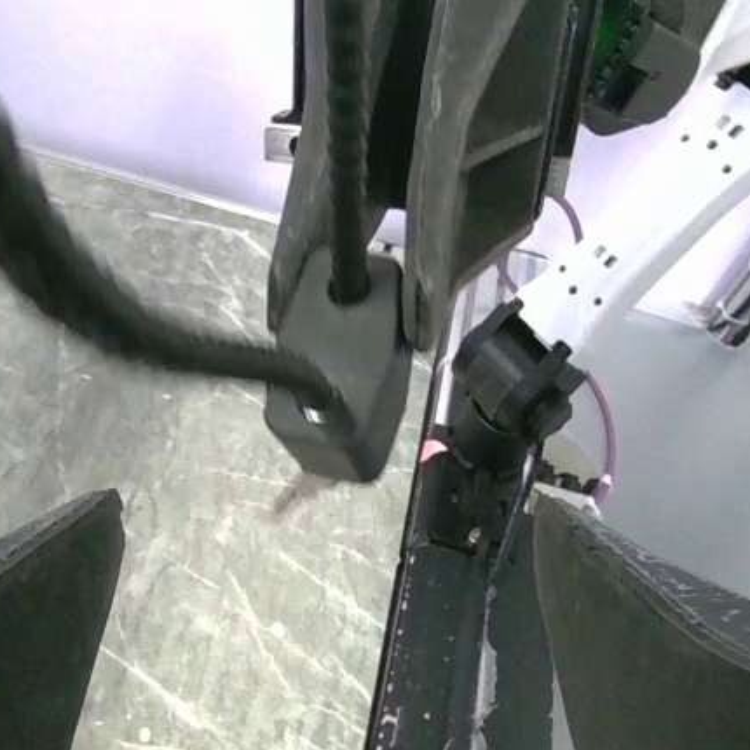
does the gripper need to shift left to line up with the key @ column 293, row 496
(A) No (B) Yes
Answer: (B) Yes
How much more forward travel do the fingers need to be level with the key @ column 293, row 496?
(A) 14.2cm (B) 24.3cm
Answer: (B) 24.3cm
